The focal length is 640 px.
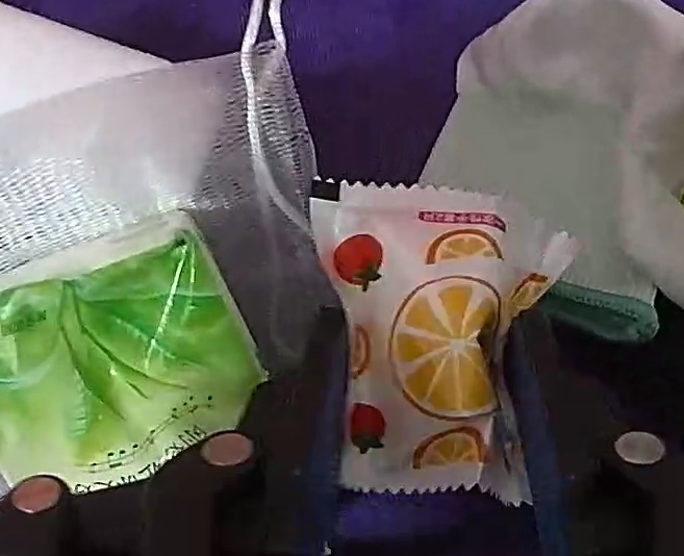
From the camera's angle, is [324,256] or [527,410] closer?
[527,410]

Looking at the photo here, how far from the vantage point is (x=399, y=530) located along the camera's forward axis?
14.1 cm

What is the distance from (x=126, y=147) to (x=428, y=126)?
0.098 meters

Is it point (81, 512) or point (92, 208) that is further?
point (92, 208)

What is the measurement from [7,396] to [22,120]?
0.051 m

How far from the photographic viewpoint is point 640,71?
0.430ft

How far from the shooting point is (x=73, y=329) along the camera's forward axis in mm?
104

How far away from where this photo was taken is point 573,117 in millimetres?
148

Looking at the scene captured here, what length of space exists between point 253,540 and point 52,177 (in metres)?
0.074

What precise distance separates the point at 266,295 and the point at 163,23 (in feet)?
0.362

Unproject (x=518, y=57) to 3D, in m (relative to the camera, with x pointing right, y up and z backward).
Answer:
(0.047, 0.058, -0.158)

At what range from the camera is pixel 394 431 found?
113 millimetres

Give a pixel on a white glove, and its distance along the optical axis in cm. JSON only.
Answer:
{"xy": [661, 108], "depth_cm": 12.9}

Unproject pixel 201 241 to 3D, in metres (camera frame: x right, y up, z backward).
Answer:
(-0.025, 0.006, -0.111)

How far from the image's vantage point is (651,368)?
15.1 cm

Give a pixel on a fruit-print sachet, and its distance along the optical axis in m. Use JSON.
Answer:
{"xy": [430, 328], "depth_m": 0.113}

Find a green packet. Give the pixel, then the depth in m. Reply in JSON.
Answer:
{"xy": [97, 368], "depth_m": 0.107}

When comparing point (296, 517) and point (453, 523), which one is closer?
point (296, 517)

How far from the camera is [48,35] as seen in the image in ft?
0.389

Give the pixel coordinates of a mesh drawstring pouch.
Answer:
[57,171]

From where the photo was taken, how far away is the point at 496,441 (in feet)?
0.369
